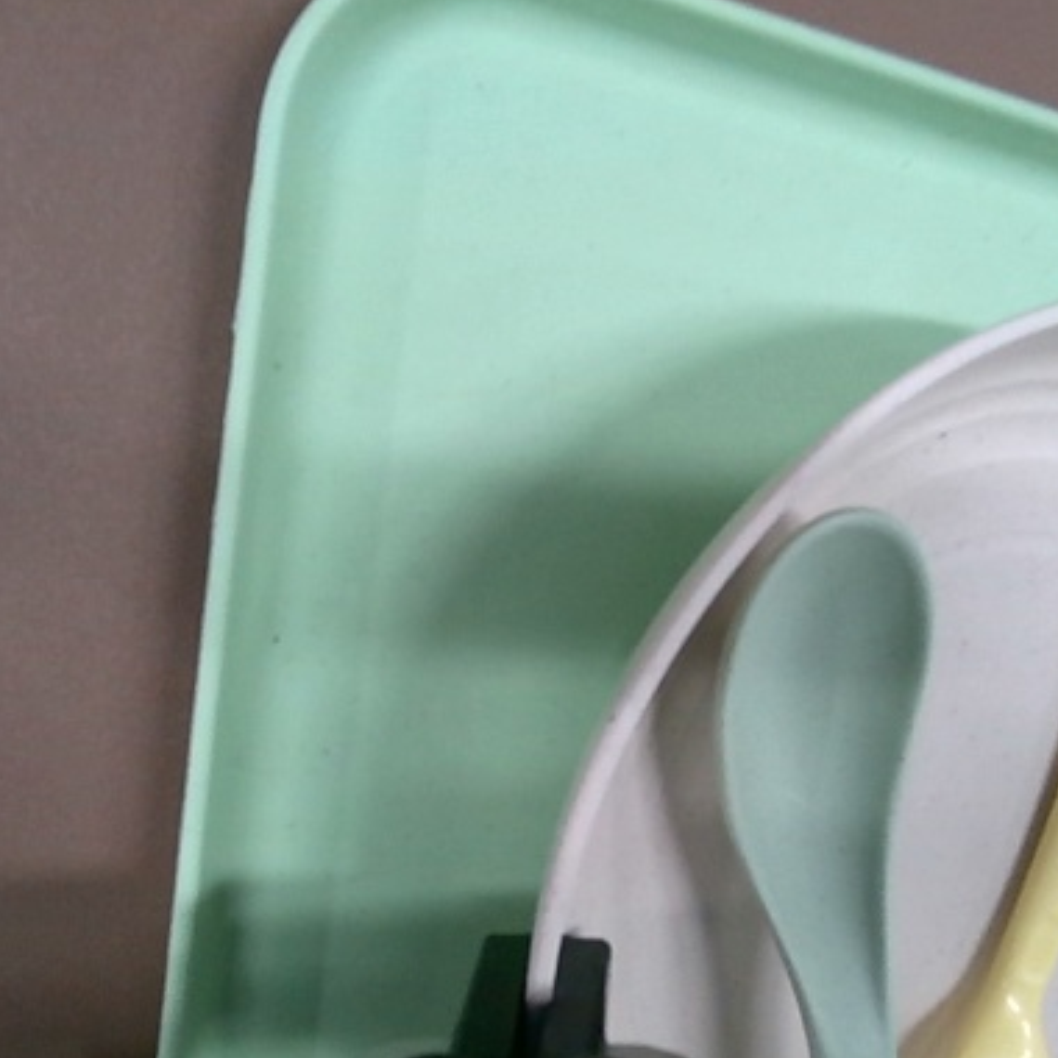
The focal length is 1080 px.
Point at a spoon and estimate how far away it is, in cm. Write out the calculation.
Position in the image: (828, 644)
Opposite edges: (802, 1017), (833, 514)
Span in pixels = sqrt((833 - 802)**2 + (1017 - 514)**2) = 504 px
Actual span ~ 8.8 cm
Depth = focal length * actual span / span in pixels = 1080 * 8.8 / 504 = 18.9 cm
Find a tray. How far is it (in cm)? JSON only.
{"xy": [591, 218], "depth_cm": 16.8}
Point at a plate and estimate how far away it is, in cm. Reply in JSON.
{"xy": [1031, 449], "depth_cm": 19.1}
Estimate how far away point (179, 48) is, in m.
0.15
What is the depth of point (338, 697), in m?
0.17
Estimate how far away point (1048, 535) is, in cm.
19.8
